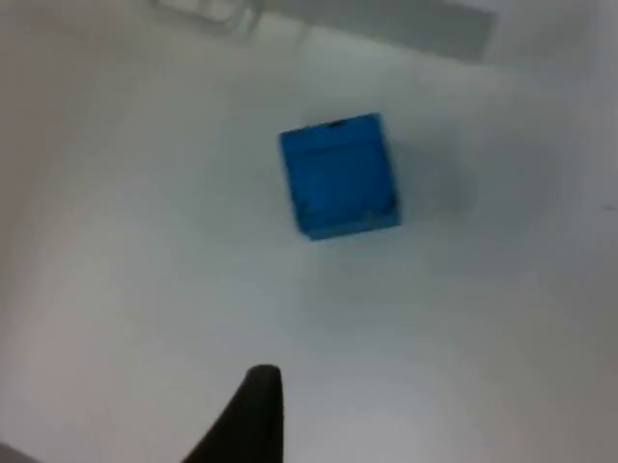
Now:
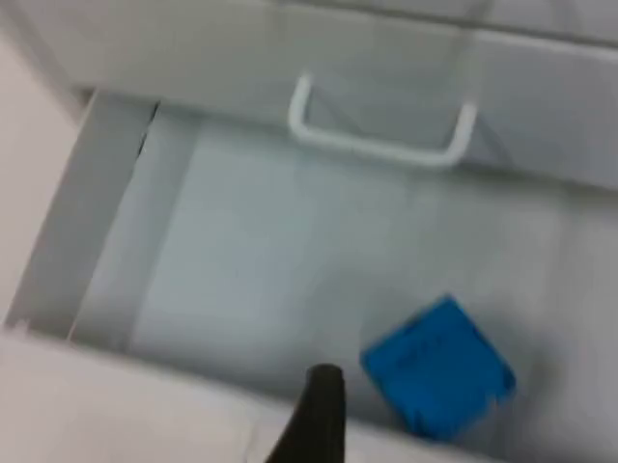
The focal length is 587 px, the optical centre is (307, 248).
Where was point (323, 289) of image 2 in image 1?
out of view
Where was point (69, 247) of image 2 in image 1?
out of view
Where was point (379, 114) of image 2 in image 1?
out of view
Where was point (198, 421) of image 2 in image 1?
out of view
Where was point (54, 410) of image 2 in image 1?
out of view
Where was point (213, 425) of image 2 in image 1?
out of view
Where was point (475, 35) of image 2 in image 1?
out of view
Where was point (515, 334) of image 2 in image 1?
out of view
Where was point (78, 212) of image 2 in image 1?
out of view
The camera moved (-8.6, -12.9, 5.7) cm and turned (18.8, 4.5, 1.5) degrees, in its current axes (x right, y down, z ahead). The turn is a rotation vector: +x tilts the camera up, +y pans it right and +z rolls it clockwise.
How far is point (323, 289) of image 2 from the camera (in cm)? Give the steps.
In image 1: out of view, so can't triangulate
Depth: about 34.5 cm
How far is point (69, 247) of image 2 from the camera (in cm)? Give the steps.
In image 1: out of view, so can't triangulate
Depth: about 33.7 cm
